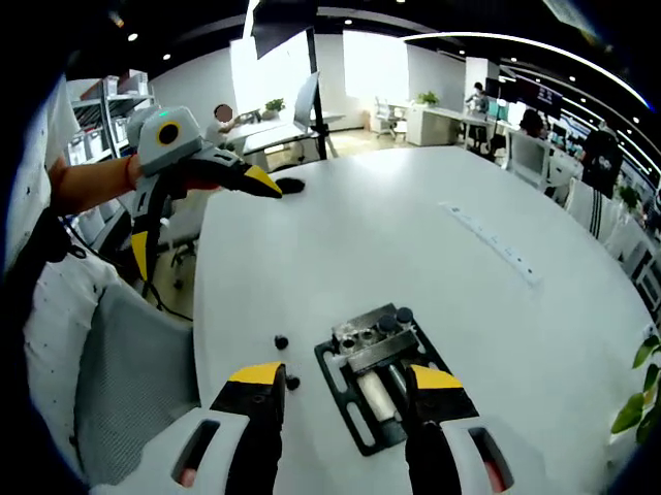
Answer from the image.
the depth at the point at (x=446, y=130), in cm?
It's 314.6 cm away.
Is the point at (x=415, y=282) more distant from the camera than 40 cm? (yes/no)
No.
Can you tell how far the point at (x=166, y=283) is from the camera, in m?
Estimated at 1.306 m.
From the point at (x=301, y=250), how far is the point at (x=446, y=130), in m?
They're about 4.178 m apart.
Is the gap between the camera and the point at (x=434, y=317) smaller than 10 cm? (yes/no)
No.
